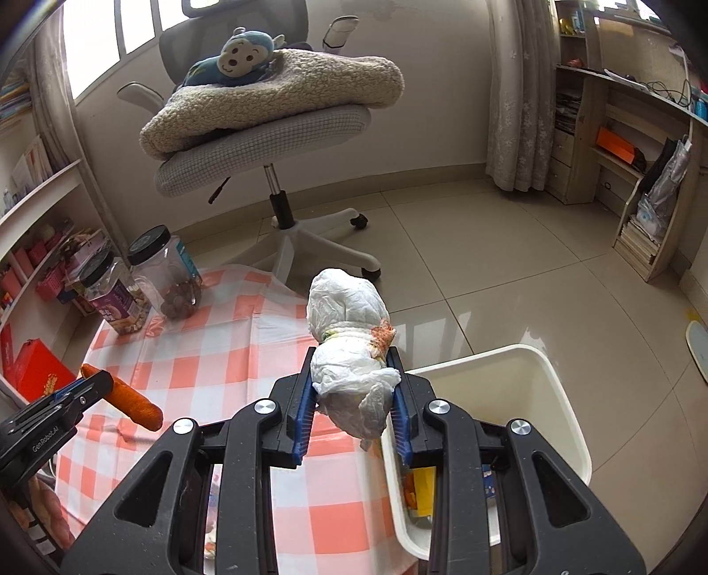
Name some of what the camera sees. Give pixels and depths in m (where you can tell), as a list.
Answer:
- white bin [562, 398]: 0.233 m
- crumpled white tissue wad [350, 350]: 0.099 m
- peel [133, 400]

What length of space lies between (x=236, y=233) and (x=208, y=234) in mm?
203

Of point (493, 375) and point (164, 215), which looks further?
point (164, 215)

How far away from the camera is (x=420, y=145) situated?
116.5 cm

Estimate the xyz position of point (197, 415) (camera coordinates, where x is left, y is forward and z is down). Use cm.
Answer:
(21.2, 29.6, 17.2)

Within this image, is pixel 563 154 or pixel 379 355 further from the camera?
pixel 563 154

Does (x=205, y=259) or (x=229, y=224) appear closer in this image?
(x=205, y=259)

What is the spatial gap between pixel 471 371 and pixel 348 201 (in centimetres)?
108.6

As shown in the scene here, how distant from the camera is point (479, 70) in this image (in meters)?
0.897

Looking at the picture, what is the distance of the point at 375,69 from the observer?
406 millimetres

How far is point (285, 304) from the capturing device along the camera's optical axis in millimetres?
459

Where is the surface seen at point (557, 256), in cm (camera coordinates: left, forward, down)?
(-73.7, 78.5, -11.9)

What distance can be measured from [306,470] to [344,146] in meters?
1.224

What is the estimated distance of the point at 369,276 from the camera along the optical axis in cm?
80.9

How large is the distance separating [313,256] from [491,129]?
100.0cm

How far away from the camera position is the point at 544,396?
0.883 feet

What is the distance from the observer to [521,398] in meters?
0.319

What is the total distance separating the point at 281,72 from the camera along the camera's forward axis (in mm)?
414
